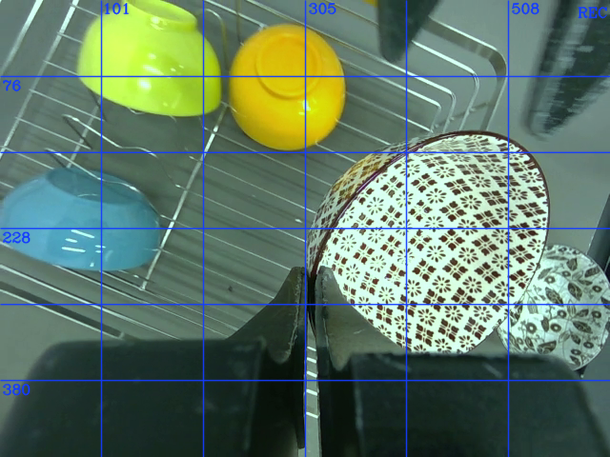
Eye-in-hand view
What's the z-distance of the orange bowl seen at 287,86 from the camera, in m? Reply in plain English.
0.301m.
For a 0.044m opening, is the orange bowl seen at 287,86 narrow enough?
No.
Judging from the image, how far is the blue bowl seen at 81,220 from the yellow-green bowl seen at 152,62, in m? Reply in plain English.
Somewhere around 0.126m.
